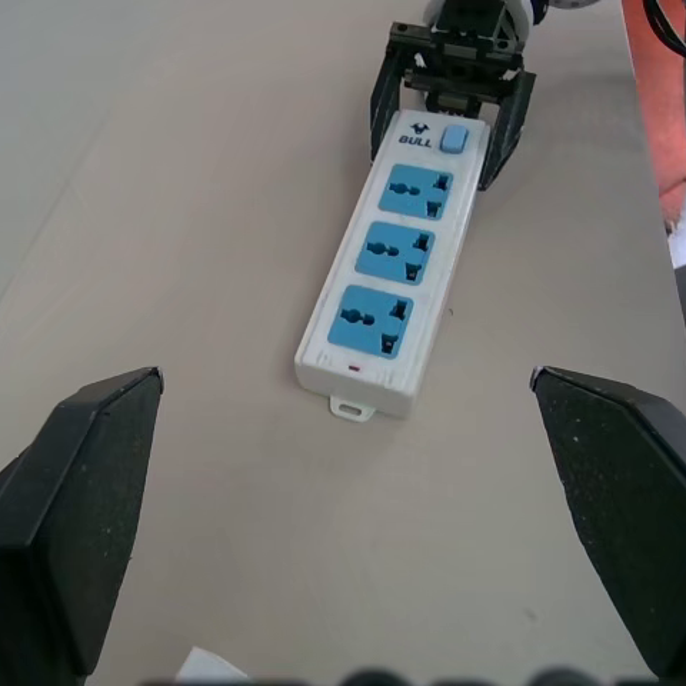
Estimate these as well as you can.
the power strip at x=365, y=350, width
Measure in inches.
2.2 in
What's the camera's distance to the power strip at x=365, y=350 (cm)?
25.2 cm
